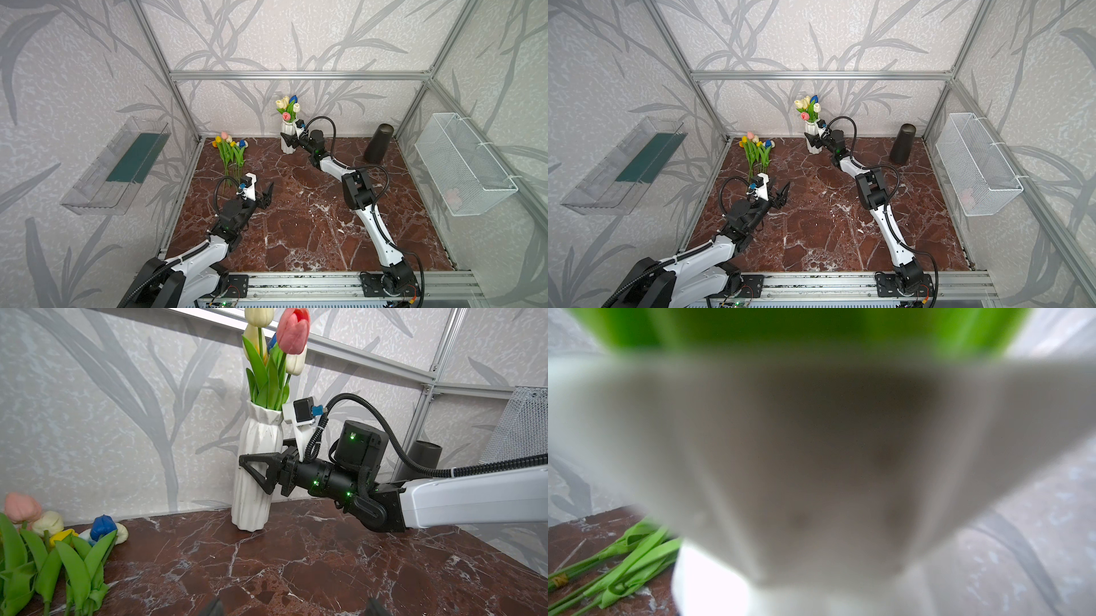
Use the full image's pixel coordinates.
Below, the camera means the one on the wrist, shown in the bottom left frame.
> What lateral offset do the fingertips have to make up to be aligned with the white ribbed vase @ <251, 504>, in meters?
Left 0.08 meters
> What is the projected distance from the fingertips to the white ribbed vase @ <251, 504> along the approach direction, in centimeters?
30 centimeters
